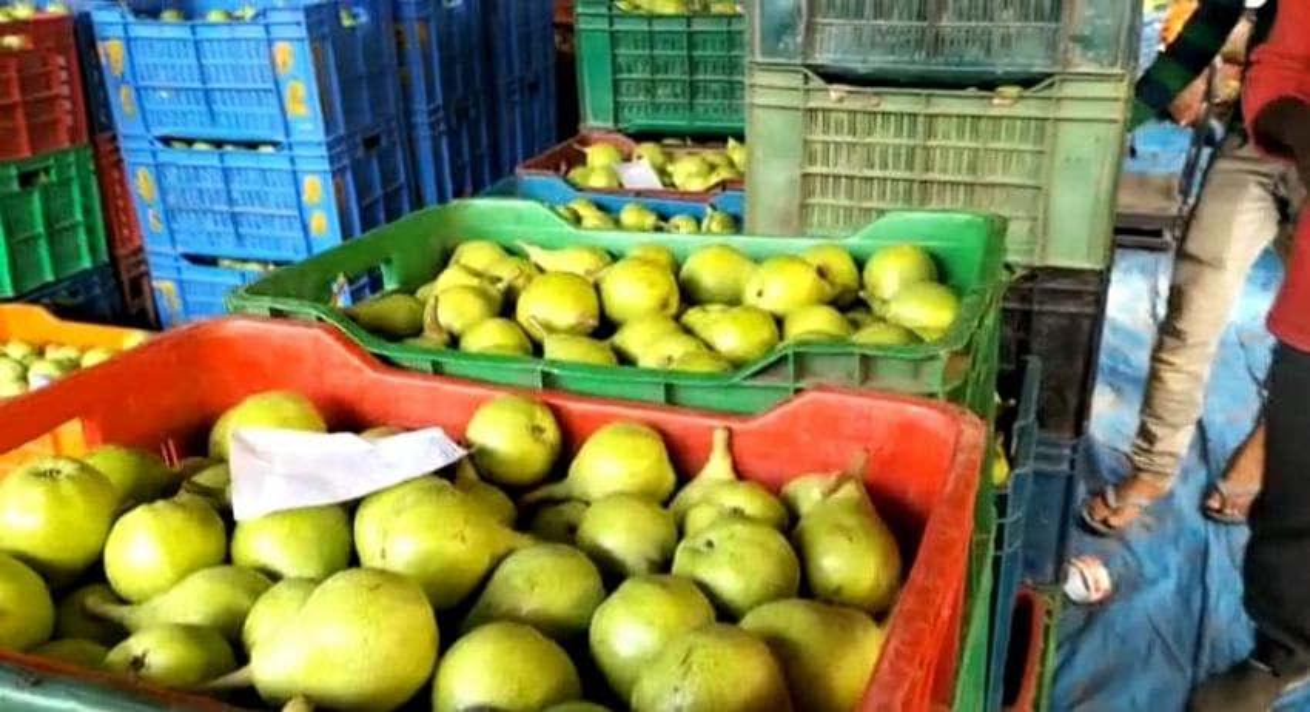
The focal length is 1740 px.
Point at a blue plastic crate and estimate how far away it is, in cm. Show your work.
Position in the image: (265, 194)
Endpoints: (133, 201), (407, 188)
Apparent size = √((407 - 133)² + (201 - 188)²) = 274 px
Real size ≈ 39.7 cm
Depth = focal length · real size / apparent size = 1740 · 39.7 / 274 = 252.1 cm
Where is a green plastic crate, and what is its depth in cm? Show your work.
Position in the image: (734, 390)
Endpoints: (235, 292), (993, 329)
Apparent size = √((993 - 235)² + (329 - 292)²) = 759 px
Real size ≈ 63.3 cm
Depth = focal length · real size / apparent size = 1740 · 63.3 / 759 = 145.1 cm
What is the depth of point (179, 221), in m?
2.58
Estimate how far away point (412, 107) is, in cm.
274.1
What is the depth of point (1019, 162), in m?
1.80
